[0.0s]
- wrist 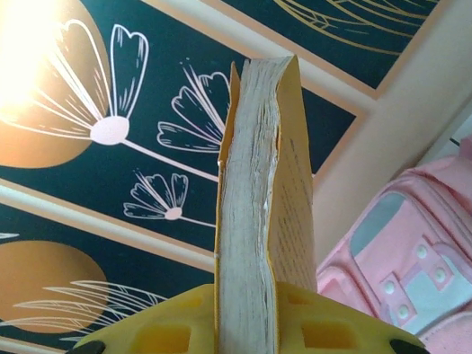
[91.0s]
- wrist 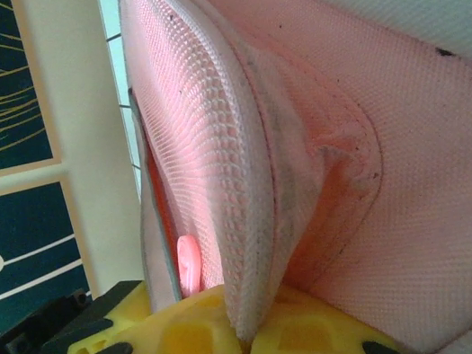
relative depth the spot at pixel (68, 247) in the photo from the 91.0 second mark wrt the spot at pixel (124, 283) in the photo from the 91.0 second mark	43.9 centimeters.
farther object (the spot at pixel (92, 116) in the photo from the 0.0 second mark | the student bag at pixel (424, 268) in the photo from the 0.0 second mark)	The spot at pixel (92, 116) in the photo from the 0.0 second mark.
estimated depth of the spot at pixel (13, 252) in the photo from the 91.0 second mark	61.0 centimeters.
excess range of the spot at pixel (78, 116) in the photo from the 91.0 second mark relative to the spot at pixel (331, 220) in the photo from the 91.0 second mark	52.6 centimeters.
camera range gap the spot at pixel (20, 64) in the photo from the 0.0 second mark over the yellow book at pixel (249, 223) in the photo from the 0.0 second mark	34.7 centimeters.
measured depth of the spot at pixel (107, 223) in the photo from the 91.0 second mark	68.1 centimeters.
